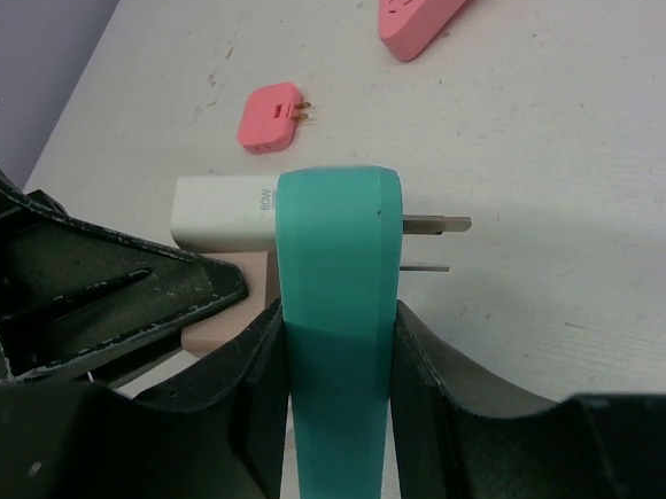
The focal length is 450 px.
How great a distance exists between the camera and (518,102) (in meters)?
0.32

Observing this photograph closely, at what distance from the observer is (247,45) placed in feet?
1.63

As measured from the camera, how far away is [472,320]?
0.906 ft

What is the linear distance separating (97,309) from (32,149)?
0.64 meters

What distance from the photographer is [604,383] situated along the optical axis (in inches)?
9.11

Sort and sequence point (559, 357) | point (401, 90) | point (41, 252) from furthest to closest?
point (401, 90) → point (559, 357) → point (41, 252)

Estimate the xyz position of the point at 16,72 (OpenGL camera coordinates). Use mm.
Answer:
(-443, 248, -641)

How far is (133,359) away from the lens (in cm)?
19.1

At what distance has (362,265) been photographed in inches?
4.39

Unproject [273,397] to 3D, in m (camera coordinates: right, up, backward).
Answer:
(-0.013, -0.034, -0.103)

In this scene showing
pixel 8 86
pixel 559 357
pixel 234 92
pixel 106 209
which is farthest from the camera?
pixel 8 86

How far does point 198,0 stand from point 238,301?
55.5cm

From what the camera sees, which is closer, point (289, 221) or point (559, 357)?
point (289, 221)

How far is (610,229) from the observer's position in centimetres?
25.7

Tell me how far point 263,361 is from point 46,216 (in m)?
0.12

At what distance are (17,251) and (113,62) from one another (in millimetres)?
577

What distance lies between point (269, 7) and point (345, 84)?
0.585 feet

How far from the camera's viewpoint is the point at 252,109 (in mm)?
428

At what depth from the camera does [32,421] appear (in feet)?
0.10

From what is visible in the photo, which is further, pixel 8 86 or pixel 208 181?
pixel 8 86

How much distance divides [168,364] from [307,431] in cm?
28.2

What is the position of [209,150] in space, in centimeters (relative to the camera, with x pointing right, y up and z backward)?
(-12.5, 10.0, -46.2)
